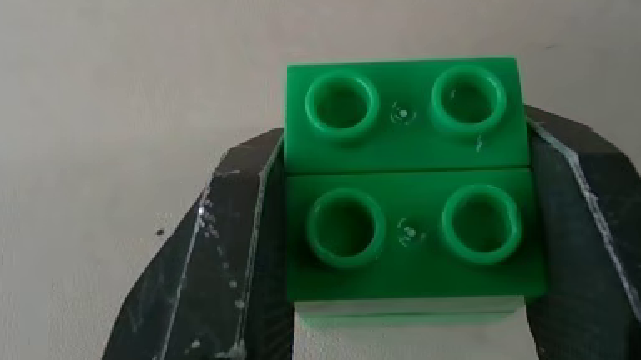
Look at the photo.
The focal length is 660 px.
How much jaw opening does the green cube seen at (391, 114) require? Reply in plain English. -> I'd say 0.015 meters.
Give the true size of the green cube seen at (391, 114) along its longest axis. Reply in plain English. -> Around 0.032 meters, longest side.
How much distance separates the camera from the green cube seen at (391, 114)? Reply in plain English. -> 0.088 meters, roughly.
